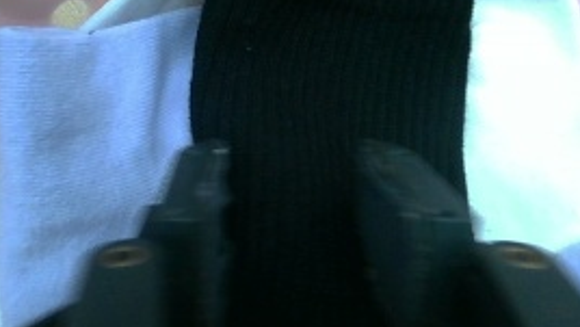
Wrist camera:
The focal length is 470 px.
Prompt: Depth reading at the white cloth seen at (529,109)?
Response: around 131 millimeters

Prompt: How far would I have to move to get from the black sock seen at (334,55) to the white cloth seen at (529,109) in a straight line?
Response: around 64 millimeters

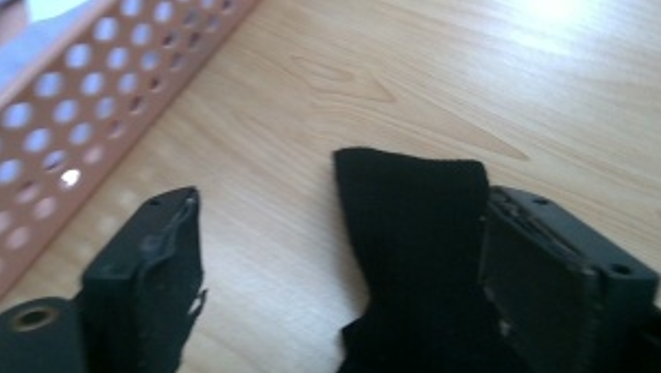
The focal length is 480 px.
Prompt: Depth reading at the black sock seen at (419,291)?
Response: around 200 millimeters

Prompt: How far would I have to move to get from the desk seen at (539,70) to the black sock seen at (419,291) in a straight line?
Response: around 149 millimeters

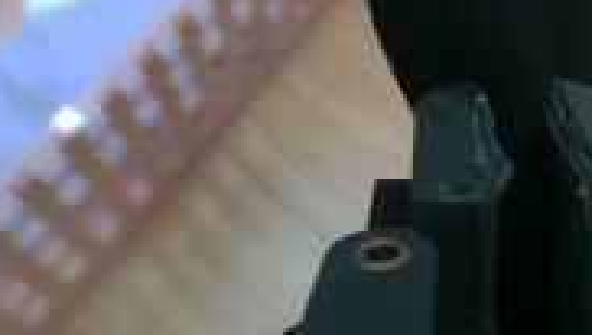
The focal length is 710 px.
Prompt: Depth reading at the spot at pixel (466,183)?
Response: around 79 millimeters

Prompt: How far would I have to move to get from the spot at pixel (483,196) to the spot at pixel (118,252) in a straight line?
Response: around 202 millimeters

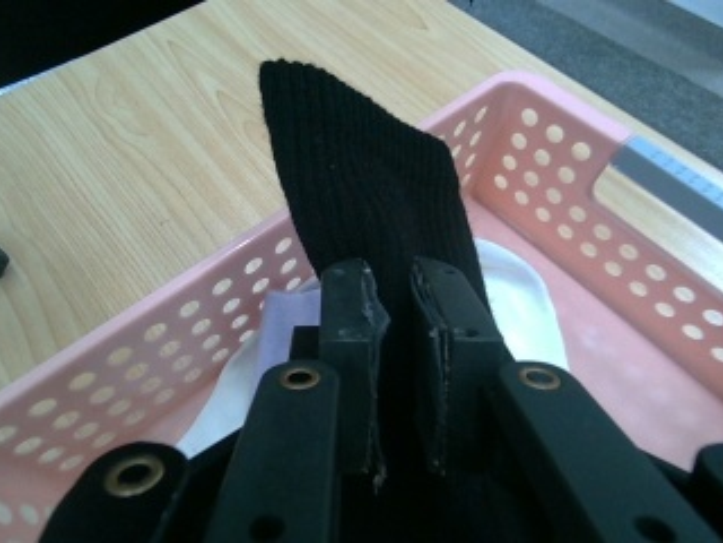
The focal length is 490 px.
Prompt: Depth reading at the pink basket seen at (568,145)?
Response: around 236 millimeters

Prompt: How far would I have to move to get from the pink basket seen at (568,145) to the spot at pixel (25,290) in a straight line?
Response: around 298 millimeters

